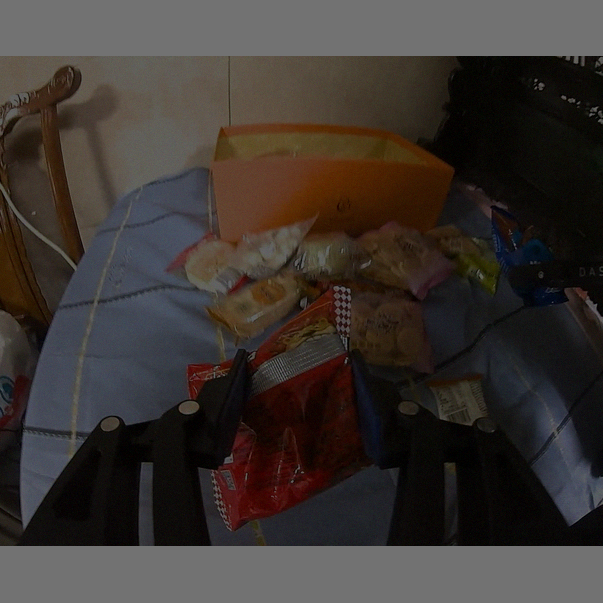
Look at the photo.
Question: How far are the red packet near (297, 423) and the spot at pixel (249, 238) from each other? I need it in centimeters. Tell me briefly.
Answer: ~20.1 cm

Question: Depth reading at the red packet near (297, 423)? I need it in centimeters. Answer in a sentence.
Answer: Its depth is about 10.3 cm.

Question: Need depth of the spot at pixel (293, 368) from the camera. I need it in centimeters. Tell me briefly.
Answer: About 11.2 cm.

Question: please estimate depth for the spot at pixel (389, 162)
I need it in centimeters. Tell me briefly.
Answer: 29.1 cm.

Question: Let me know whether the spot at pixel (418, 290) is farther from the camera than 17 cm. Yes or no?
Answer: Yes

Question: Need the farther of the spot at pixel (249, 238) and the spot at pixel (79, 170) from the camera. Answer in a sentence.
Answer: It's the spot at pixel (79, 170).

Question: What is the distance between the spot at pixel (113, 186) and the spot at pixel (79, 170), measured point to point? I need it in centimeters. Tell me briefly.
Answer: About 10.0 cm apart.

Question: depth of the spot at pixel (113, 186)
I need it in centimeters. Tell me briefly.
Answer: Roughly 45.8 cm from the viewpoint.

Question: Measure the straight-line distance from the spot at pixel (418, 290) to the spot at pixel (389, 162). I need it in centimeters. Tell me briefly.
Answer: Close to 16.2 cm.

